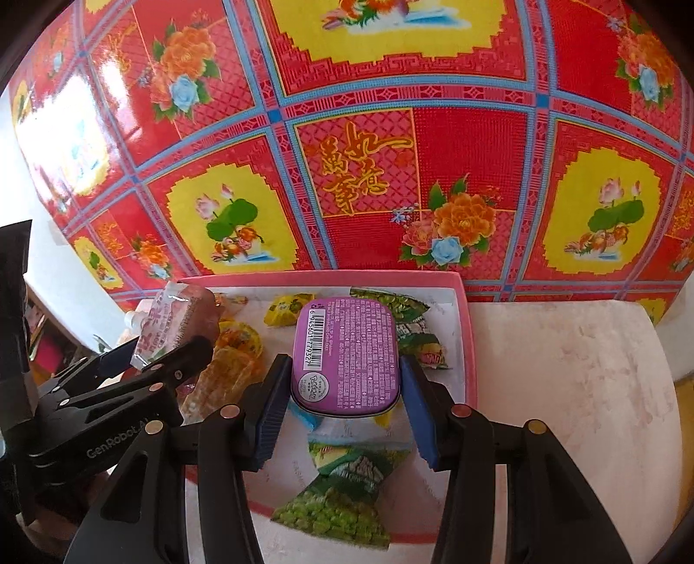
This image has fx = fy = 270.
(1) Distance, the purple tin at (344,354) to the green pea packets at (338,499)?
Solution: 6.9 cm
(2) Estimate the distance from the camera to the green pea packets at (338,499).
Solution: 9.2 cm
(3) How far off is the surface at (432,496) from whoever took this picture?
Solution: 11.2 cm
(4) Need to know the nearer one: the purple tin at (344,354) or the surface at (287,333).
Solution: the purple tin at (344,354)
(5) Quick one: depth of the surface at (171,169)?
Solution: 15.3 cm
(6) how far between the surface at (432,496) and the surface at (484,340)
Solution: 11.4 cm
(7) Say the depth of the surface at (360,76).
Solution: 10.1 cm
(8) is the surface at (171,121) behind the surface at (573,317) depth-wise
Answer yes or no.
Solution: no
